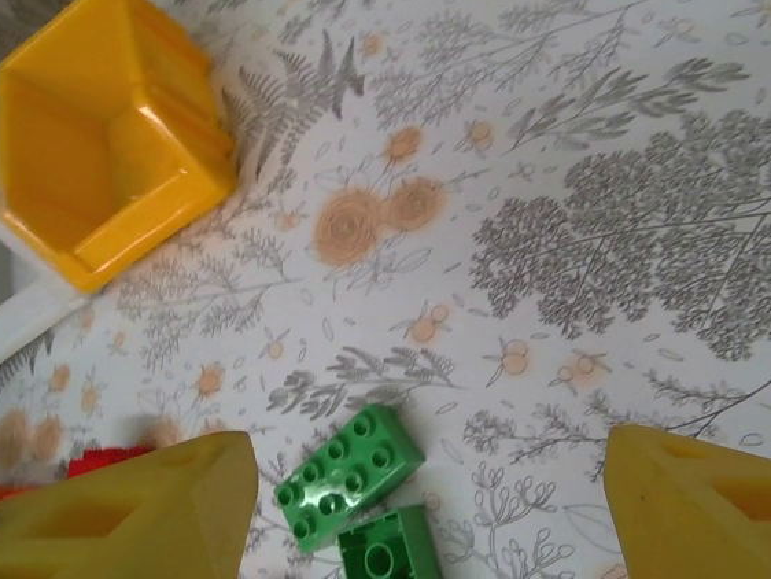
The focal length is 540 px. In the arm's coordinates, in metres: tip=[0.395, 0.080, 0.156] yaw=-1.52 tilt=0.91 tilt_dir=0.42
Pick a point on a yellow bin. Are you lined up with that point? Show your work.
Yellow bin: at (98, 155)
Going straight down, the gripper lands at: (580, 459)
Gap right in the picture ≈ -0.325 m
Gap up in the picture ≈ 0.220 m
Picture right, in the arm's axes = (cos(yaw), sin(yaw)) = (cos(-1.52), sin(-1.52)) = (0.051, -0.999)
Picture up, in the arm's axes = (-sin(yaw), cos(yaw)) = (0.999, 0.051)
Move = gap right × picture right + gap up × picture up = -0.325 × (0.051, -0.999) + 0.220 × (0.999, 0.051) = (0.203, 0.336) m
Target = tip + move = (0.395, 0.080) + (0.203, 0.336) = (0.598, 0.416) m
Distance to move = √(0.203² + 0.336²) = 0.393 m
Lined up (within 0.02 m)? 0.393 ≥ 0.02, so no
